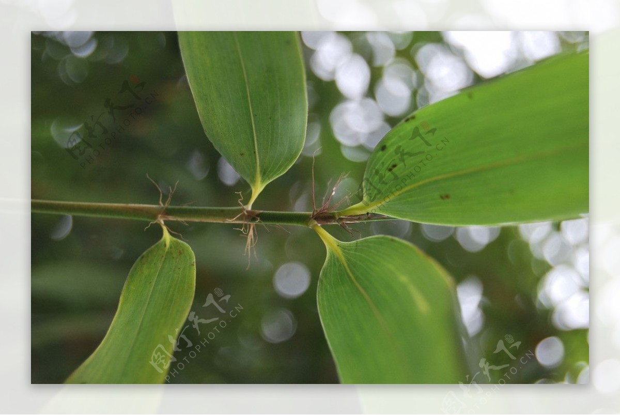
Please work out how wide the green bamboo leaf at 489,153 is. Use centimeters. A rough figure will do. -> roughly 4 cm
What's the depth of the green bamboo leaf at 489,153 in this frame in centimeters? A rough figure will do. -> The depth is 22 cm.
